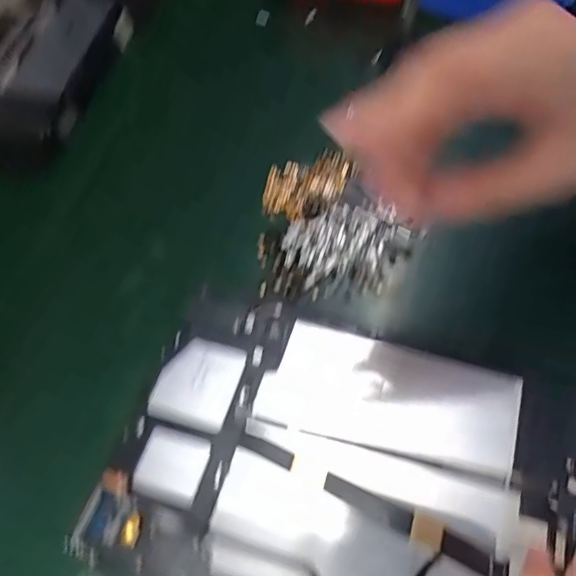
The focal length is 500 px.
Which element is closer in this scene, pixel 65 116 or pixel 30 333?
pixel 30 333

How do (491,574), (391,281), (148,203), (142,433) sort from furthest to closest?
(148,203), (391,281), (142,433), (491,574)

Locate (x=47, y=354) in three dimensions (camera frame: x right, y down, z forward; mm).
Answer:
(-150, 44, 331)

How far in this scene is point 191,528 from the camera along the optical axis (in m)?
0.23

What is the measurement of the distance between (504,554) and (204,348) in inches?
7.35

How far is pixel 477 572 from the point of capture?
0.22 meters

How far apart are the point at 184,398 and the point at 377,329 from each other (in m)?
0.12

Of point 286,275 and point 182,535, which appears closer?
point 182,535

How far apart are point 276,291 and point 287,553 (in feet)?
0.52

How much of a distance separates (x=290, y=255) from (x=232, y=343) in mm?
87

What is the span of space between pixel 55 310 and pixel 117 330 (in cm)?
3.9

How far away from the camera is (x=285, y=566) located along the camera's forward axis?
22.4 cm

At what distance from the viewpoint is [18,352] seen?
32.8cm

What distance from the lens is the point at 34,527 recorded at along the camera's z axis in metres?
0.29

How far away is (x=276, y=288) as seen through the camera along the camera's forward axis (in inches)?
12.94

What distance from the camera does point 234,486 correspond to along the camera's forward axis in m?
0.24

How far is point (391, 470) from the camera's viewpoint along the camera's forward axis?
9.74 inches

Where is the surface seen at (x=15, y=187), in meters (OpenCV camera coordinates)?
(-0.189, -0.069, 0.380)

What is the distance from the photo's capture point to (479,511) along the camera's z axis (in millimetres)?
232

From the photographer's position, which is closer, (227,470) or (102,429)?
(227,470)

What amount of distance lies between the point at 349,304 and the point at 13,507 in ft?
0.75

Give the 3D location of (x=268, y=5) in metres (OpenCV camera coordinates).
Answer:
(-0.016, -0.265, 0.497)

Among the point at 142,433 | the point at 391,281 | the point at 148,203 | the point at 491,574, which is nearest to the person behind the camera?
the point at 491,574
